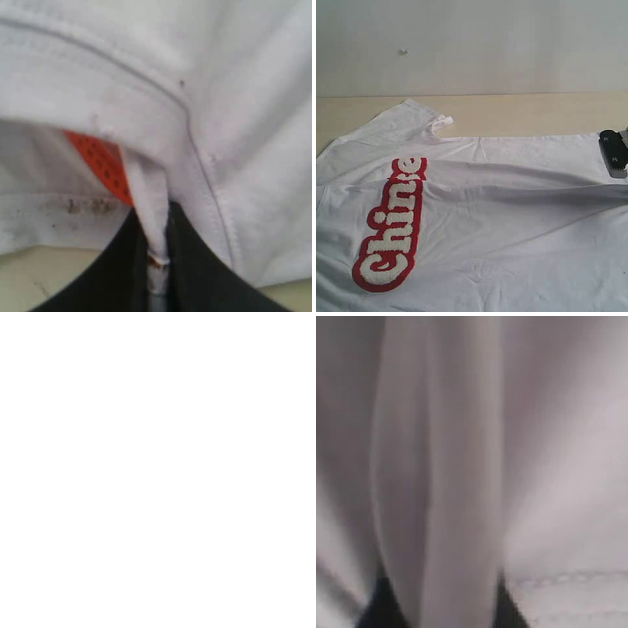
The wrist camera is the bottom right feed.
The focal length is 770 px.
Need depth of the surface at (373, 367) from the camera.
(1) 184 mm
(2) 300 mm
(3) 489 mm
(4) 113 mm
4
What's the camera depth reading for the surface at (316, 455)?
(1) 86 mm
(2) 121 mm
(3) 170 mm
2
What's the distance from my viewpoint to the surface at (387, 452)?
(1) 180 mm
(2) 77 mm
(3) 118 mm
3
How far is the surface at (390, 614) from where the picture was taken?
(1) 104 mm
(2) 197 mm
1
